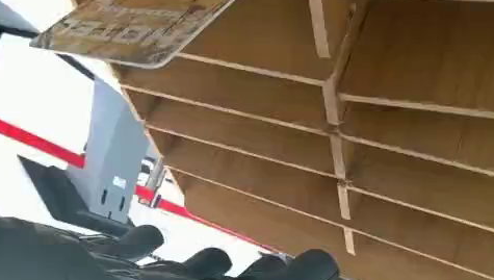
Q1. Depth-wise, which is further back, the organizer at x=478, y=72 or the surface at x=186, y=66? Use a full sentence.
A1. Comparing the surface at x=186, y=66 and the organizer at x=478, y=72, the more distant object is the surface at x=186, y=66.

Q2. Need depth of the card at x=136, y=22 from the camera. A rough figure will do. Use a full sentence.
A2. The depth of the card at x=136, y=22 is 124 millimetres.

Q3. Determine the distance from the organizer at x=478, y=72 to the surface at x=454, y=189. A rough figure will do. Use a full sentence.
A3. As the crow flies, the organizer at x=478, y=72 to the surface at x=454, y=189 is 49 millimetres.

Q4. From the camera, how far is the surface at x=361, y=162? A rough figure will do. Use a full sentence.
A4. The estimated depth of the surface at x=361, y=162 from the camera is 172 millimetres.

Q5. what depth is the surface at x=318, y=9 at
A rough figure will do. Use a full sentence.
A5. The estimated depth of the surface at x=318, y=9 from the camera is 119 millimetres.

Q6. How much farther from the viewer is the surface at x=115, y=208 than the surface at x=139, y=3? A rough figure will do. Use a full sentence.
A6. The distance from the camera to the surface at x=115, y=208 minus the distance to the surface at x=139, y=3 comes out to 1337 millimetres.

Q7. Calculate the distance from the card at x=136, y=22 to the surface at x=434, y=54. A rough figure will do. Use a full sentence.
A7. The vector from the card at x=136, y=22 to the surface at x=434, y=54 has a length of 83 millimetres.

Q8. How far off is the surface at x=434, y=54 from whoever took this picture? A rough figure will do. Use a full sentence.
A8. The surface at x=434, y=54 appears at a camera distance of 129 millimetres.

